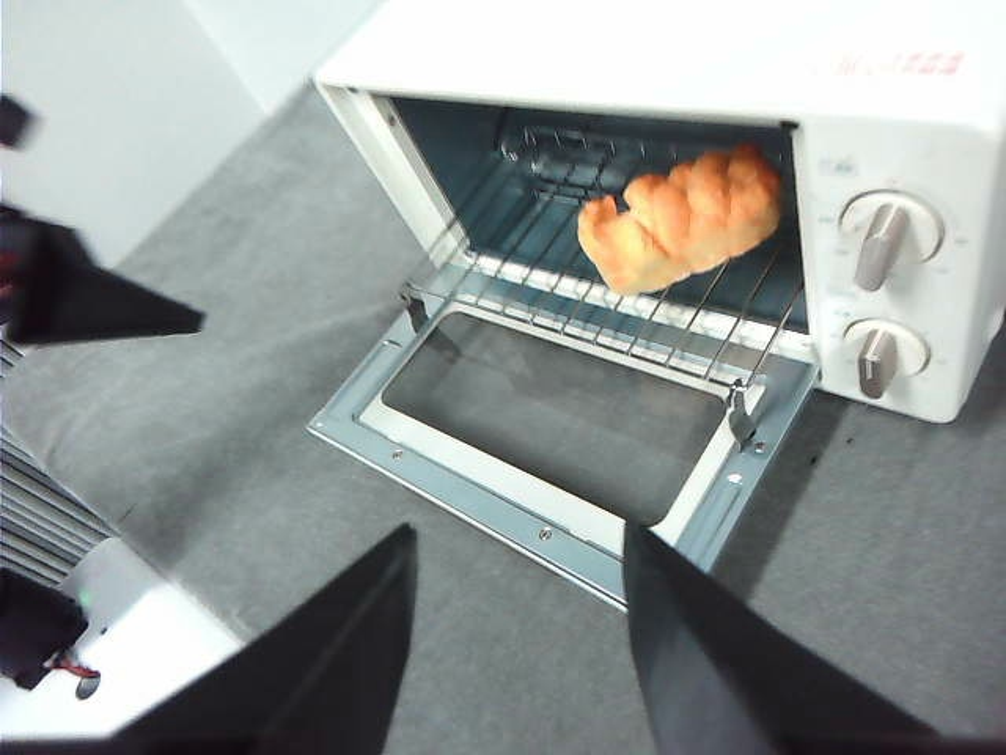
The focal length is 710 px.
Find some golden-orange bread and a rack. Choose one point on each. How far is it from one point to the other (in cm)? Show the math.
Golden-orange bread: at (708, 213), depth: about 35.9 cm
Rack: at (511, 263), depth: about 51.2 cm
Difference across the image: about 10.0 cm
Depth difference = 51.2 - 35.9 = 15.3 cm
Total distance = sqrt(difference across the image^2 + depth difference^2) = sqrt(10.0^2 + 15.3^2) = 18.3 cm
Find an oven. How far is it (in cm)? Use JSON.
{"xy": [554, 408], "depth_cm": 47.9}
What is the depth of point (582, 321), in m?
0.47
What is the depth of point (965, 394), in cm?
34.5
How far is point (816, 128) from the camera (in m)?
0.26
